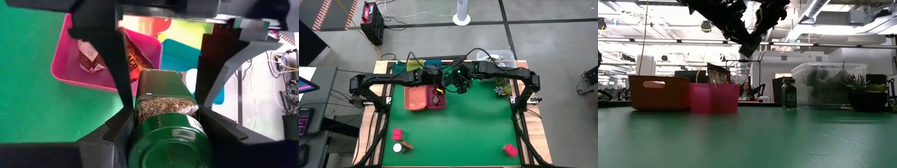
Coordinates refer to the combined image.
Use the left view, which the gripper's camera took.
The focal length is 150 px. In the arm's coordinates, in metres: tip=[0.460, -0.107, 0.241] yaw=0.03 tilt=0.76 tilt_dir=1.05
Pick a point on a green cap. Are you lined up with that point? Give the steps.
Green cap: at (168, 144)
Where the gripper would land if lowered vertically: (166, 110)
Gap right in the image ~ -0.018 m
Gap up in the image ~ -0.019 m
Image right, in the arm's axes = (cos(yaw), sin(yaw)) = (cos(0.03), sin(0.03)) = (1.000, 0.030)
Image up, in the arm's axes = (-sin(yaw), cos(yaw)) = (-0.030, 1.000)
Move = gap right * image right + gap up * image up = -0.018 * (1.000, 0.030) + (-0.019) * (-0.030, 1.000) = (-0.017, -0.020) m
Goal = tip + move = (0.460, -0.107) + (-0.017, -0.020) = (0.443, -0.127) m
Length of the move = sqrt((-0.017)**2 + (-0.020)**2) = 0.026 m
Lined up (within 0.02 m)? 0.026 >= 0.02, so no
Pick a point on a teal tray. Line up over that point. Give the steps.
Teal tray: at (177, 52)
Where the gripper would land if lowered vertically: (166, 110)
Gap right in the image ~ 0.151 m
Gap up in the image ~ 0.170 m
Image right, in the arm's axes = (cos(yaw), sin(yaw)) = (cos(0.03), sin(0.03)) = (1.000, 0.030)
Image up, in the arm's axes = (-sin(yaw), cos(yaw)) = (-0.030, 1.000)
Move = gap right * image right + gap up * image up = 0.151 * (1.000, 0.030) + 0.170 * (-0.030, 1.000) = (0.146, 0.175) m
Goal = tip + move = (0.460, -0.107) + (0.146, 0.175) = (0.606, 0.068) m
Length of the move = sqrt(0.146**2 + 0.175**2) = 0.228 m
Lined up before the move (within 0.02 m)? 0.228 >= 0.02, so no
